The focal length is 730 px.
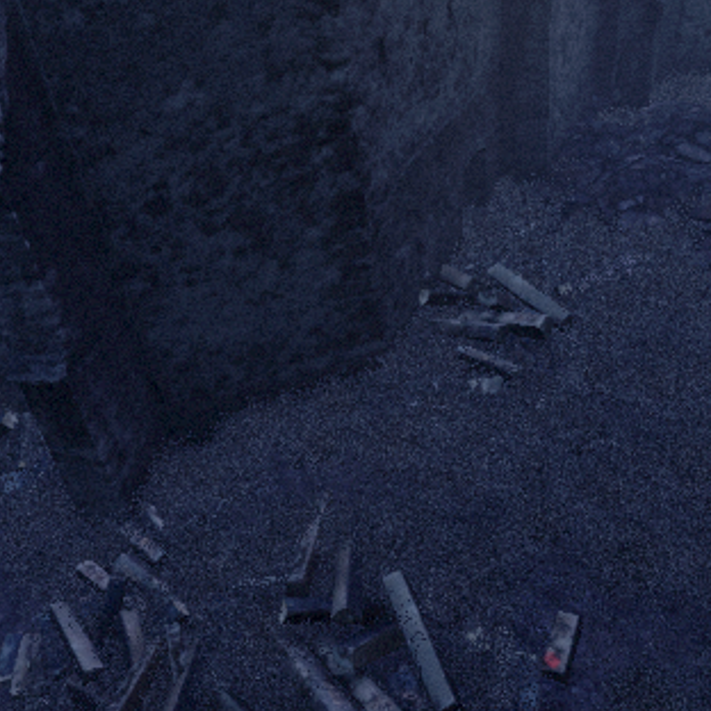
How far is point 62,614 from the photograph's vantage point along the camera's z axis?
22.4ft

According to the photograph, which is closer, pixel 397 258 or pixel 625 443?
pixel 625 443

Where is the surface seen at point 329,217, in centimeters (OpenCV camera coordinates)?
(-32, -154, 840)

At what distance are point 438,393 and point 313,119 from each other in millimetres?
3481

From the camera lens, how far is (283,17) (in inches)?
283

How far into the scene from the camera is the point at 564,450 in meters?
8.06

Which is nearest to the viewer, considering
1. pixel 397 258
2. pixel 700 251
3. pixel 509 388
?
pixel 509 388

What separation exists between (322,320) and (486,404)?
88.2 inches

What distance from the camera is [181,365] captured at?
8.50 meters

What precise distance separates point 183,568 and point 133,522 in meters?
0.89

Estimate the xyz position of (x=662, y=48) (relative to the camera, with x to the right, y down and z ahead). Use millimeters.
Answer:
(6997, -6978, 17519)

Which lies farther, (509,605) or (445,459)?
(445,459)

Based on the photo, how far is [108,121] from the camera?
6969mm

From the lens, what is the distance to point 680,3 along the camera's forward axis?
665 inches

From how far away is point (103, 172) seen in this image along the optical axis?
7.16m

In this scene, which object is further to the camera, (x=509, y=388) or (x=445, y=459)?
(x=509, y=388)

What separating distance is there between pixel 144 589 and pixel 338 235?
4.41 metres

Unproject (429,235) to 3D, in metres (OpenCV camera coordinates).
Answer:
(1.03, -1.68, 10.62)

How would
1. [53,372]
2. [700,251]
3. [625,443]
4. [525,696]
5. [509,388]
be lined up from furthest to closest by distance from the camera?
[700,251] > [509,388] > [625,443] > [53,372] > [525,696]

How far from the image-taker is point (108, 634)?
657cm

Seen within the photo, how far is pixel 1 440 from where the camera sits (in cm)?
949

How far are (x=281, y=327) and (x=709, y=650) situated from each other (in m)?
5.49

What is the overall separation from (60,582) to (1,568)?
1115mm
